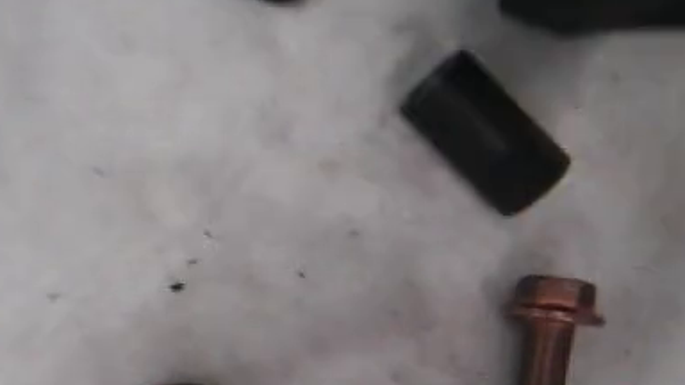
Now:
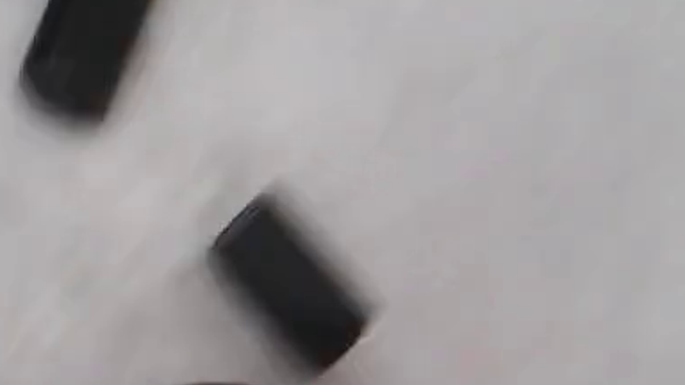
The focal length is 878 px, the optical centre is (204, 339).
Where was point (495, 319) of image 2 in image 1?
out of view
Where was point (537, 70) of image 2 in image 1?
out of view
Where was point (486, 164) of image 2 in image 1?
out of view
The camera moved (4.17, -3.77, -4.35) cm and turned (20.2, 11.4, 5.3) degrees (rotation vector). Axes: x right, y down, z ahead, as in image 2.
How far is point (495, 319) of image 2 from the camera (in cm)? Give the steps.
Same point in image 1: out of view, so can't triangulate
Depth by eye: about 34.2 cm
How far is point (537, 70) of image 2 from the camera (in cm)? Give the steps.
Same point in image 1: out of view, so can't triangulate
Depth by eye: about 38.7 cm
